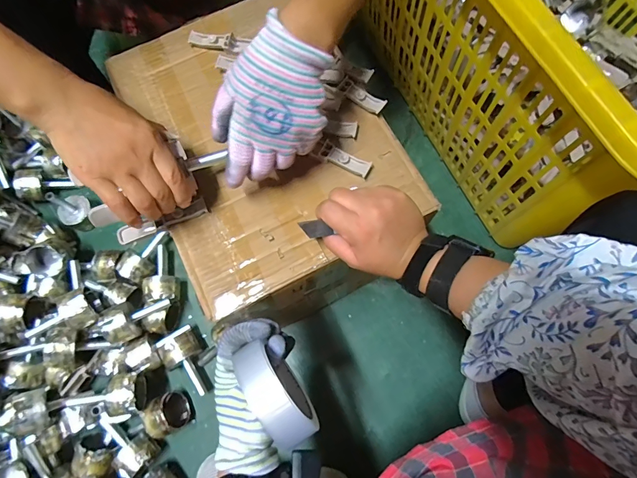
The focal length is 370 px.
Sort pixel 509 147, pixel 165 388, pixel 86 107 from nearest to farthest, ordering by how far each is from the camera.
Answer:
pixel 86 107 → pixel 509 147 → pixel 165 388

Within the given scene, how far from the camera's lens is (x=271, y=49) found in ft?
0.971

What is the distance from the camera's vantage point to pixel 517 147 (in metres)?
0.506

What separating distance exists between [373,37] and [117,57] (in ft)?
1.759

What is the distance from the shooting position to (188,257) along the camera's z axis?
0.394 meters

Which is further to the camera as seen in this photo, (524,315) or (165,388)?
(165,388)

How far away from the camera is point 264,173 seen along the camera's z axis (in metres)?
0.349

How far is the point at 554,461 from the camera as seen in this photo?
12.38 inches

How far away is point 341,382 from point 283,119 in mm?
488

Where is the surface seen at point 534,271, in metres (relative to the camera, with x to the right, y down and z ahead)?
(0.156, 0.024, 0.266)

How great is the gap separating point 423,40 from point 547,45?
0.920 ft

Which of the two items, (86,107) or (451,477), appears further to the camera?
(451,477)

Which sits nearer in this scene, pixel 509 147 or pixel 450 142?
pixel 509 147

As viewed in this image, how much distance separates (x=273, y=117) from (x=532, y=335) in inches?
10.16

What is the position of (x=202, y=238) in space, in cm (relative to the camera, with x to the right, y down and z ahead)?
(-12.8, 0.0, 40.1)

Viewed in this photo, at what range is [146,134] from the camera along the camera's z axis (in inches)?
12.59

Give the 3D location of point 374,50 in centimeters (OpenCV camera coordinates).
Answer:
(12.6, -42.4, 82.4)

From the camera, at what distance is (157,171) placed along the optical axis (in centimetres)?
33.1

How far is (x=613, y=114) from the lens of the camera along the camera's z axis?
0.329m

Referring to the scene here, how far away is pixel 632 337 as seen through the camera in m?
0.213

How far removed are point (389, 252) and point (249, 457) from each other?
228 millimetres

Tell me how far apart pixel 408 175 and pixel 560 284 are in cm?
19.3

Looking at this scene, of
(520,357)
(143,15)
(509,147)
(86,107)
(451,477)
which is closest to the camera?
(520,357)
